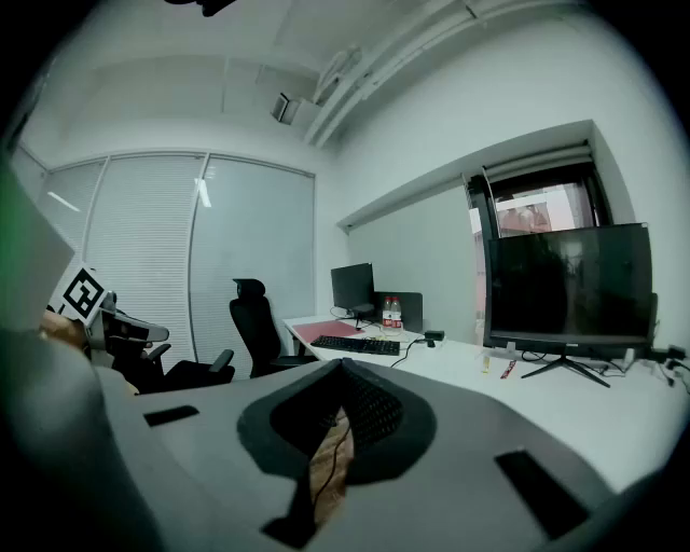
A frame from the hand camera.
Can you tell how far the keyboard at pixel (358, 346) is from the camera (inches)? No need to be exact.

About 28 inches

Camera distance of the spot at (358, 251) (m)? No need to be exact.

About 1.70 metres

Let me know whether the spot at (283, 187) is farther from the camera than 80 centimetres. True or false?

True

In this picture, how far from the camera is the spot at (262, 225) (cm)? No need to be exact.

About 137 centimetres

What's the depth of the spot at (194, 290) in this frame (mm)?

About 1034 millimetres

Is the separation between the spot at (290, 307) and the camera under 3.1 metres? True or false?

True

